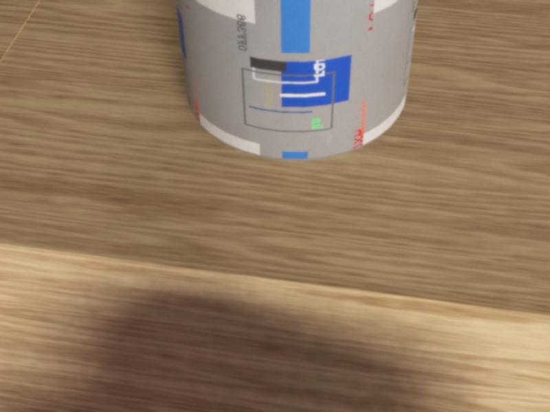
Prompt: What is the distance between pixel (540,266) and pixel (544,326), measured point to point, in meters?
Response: It comes to 0.017 m.

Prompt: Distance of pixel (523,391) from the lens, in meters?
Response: Estimated at 0.257 m.

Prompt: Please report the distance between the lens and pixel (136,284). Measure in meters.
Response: 0.252 m from the camera.

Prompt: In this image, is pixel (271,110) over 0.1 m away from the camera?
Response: yes

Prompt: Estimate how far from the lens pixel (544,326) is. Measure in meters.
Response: Roughly 0.233 m.

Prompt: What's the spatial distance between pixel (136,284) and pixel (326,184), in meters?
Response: Close to 0.065 m.

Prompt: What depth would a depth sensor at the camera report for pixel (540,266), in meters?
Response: I'd estimate 0.241 m.

